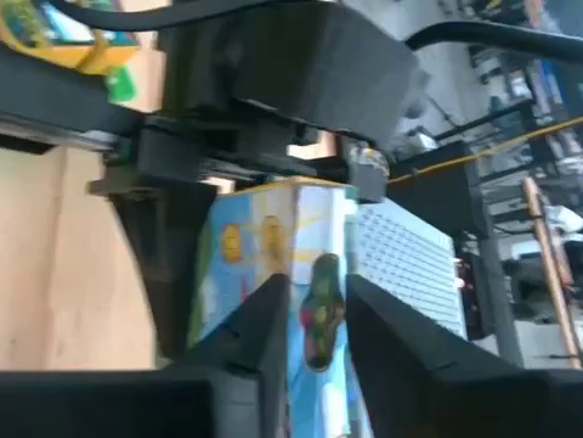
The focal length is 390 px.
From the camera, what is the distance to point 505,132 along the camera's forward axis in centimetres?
297.6

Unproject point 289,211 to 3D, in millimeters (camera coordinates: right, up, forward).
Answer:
(-1, 2, 118)

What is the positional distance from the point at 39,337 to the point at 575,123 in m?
3.01

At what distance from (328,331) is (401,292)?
25.8 centimetres

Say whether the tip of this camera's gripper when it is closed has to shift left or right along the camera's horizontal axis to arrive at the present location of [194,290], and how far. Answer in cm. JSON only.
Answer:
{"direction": "left", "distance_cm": 4.8}

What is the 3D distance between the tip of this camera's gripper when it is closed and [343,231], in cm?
1.8

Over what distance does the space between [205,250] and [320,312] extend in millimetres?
62

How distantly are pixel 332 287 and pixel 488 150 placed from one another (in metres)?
2.84

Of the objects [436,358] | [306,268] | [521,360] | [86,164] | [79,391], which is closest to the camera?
[79,391]

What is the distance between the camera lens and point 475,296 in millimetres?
2341

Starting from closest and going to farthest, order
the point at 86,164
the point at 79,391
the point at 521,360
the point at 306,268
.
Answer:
the point at 79,391
the point at 306,268
the point at 86,164
the point at 521,360

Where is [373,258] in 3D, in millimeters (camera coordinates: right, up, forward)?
(68, -33, 324)

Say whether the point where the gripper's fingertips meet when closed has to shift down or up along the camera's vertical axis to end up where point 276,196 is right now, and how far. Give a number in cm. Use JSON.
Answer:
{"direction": "up", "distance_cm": 2.7}

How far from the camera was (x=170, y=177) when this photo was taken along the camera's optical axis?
139 millimetres

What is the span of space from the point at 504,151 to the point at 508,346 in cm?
132.2

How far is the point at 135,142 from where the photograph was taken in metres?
0.14

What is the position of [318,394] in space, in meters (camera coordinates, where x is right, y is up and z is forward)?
(0.007, -0.048, 0.106)

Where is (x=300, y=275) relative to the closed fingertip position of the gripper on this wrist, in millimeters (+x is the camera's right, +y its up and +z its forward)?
(-6, 3, 4)

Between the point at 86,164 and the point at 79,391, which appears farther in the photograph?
the point at 86,164

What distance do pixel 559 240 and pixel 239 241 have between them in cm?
293.6

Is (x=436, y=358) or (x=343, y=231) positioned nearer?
(x=436, y=358)

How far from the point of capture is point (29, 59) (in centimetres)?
10.6

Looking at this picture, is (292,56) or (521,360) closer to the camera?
(292,56)

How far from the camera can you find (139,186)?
13.8 cm

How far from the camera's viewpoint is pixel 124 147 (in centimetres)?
13.8

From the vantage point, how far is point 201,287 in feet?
0.50

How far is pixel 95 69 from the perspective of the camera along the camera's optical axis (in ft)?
0.89
